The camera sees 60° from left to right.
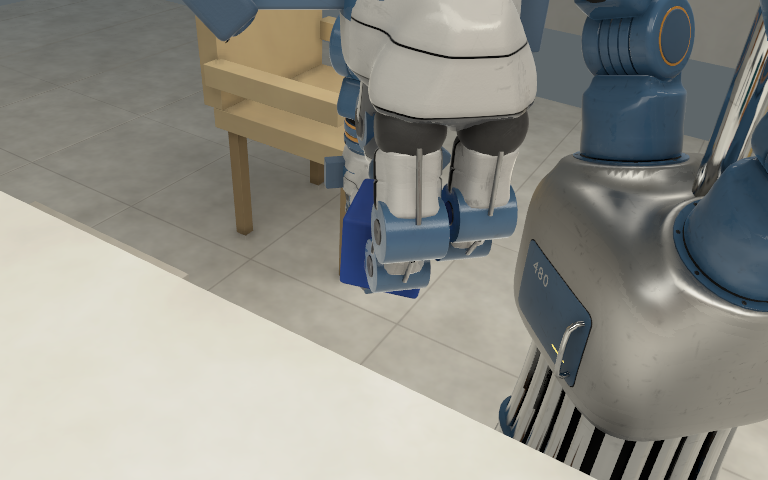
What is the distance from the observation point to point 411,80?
0.208 m

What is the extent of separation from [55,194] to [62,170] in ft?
0.649

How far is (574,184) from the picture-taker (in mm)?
900

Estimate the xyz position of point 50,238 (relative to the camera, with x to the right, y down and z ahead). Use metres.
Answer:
(-0.543, -0.002, 1.076)

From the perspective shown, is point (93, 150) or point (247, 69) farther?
point (93, 150)

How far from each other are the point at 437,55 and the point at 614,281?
63.8 centimetres

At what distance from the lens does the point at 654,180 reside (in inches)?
34.21

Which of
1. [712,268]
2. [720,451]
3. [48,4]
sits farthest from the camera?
[48,4]

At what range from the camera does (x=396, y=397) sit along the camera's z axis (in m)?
0.838

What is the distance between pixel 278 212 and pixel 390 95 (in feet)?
7.943

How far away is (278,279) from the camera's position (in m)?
2.252

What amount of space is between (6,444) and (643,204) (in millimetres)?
812

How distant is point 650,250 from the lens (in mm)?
766

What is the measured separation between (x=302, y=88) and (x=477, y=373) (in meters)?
0.974

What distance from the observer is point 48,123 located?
3124 mm

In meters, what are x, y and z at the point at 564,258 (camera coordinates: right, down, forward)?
(0.237, 0.024, 0.869)

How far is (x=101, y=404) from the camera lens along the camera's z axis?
803 millimetres

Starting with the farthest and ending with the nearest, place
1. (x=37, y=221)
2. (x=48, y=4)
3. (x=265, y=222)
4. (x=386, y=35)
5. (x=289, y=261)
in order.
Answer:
(x=48, y=4), (x=265, y=222), (x=289, y=261), (x=37, y=221), (x=386, y=35)

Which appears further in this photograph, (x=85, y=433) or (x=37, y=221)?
(x=37, y=221)

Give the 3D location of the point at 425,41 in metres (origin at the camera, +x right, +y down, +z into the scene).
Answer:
(0.013, -0.061, 0.203)

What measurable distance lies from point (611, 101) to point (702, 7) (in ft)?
13.123

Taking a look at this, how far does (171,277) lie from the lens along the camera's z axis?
1.011 metres

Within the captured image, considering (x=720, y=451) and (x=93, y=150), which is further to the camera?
(x=93, y=150)
